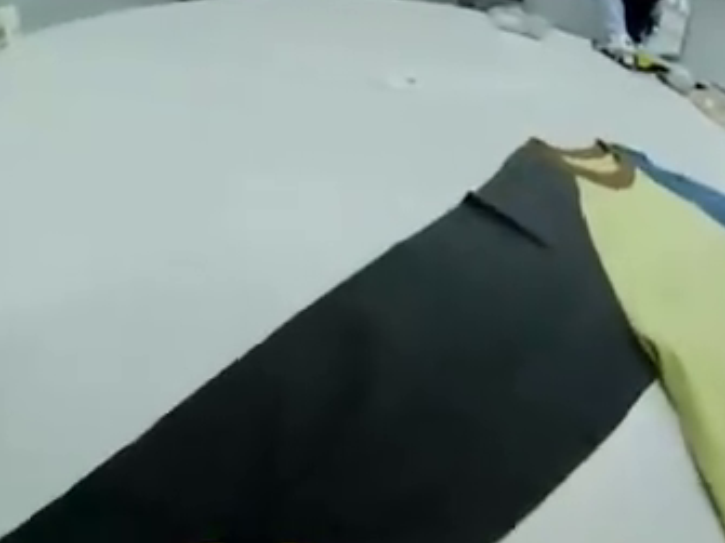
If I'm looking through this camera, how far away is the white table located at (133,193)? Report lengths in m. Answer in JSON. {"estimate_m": 0.239}
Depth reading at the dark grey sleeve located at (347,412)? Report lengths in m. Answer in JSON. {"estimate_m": 0.159}
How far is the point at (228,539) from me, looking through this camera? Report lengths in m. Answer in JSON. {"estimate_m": 0.110}
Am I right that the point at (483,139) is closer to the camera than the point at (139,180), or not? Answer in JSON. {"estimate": false}
